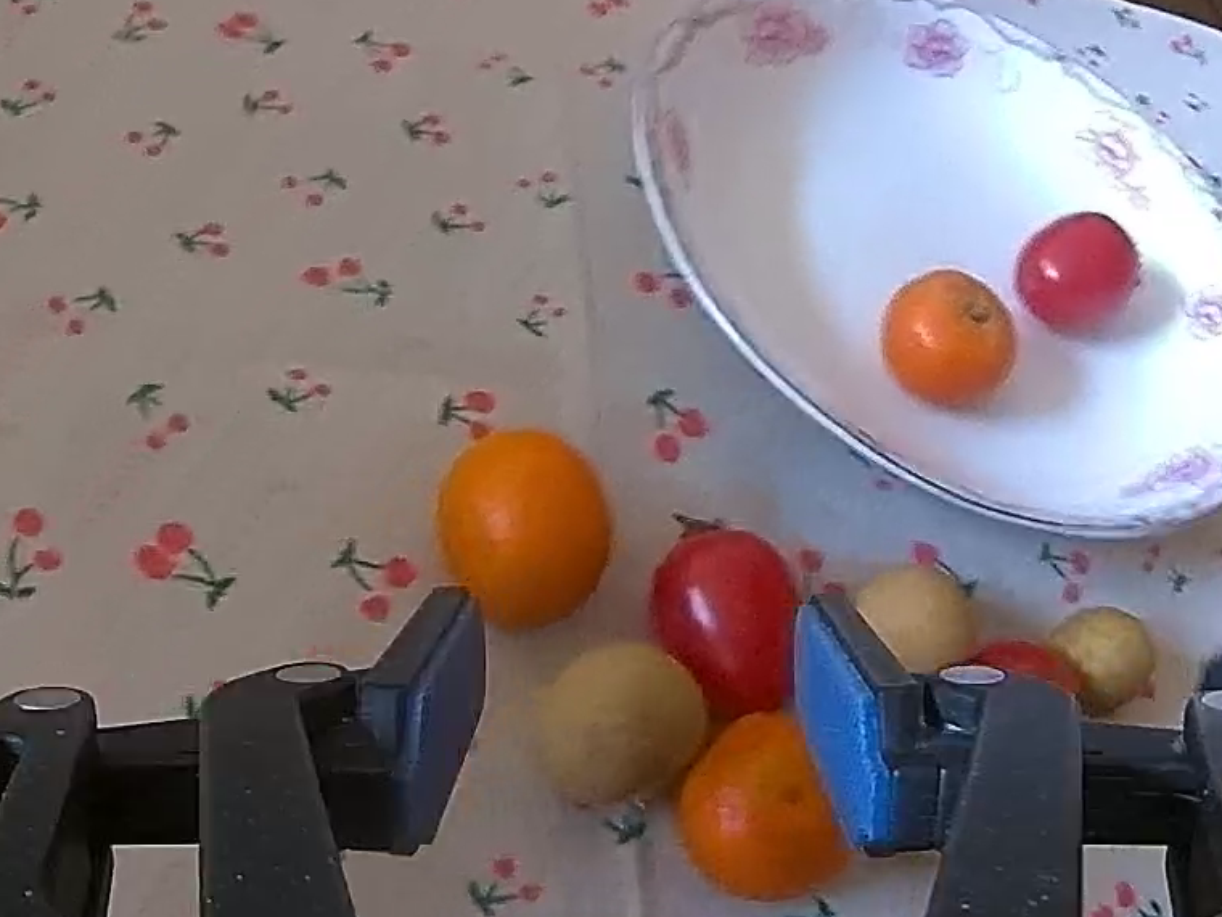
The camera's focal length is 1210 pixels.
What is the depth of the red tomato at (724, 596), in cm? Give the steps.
Real size ≈ 3.5 cm
Opposite edges: (724, 530), (724, 718)
Apparent size = 718 − 530 = 188 px
Depth = focal length × real size ÷ apparent size = 1210 × 3.5 ÷ 188 = 22.5 cm
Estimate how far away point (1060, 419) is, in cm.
29.5
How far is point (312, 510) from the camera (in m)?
0.225
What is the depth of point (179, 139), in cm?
26.9
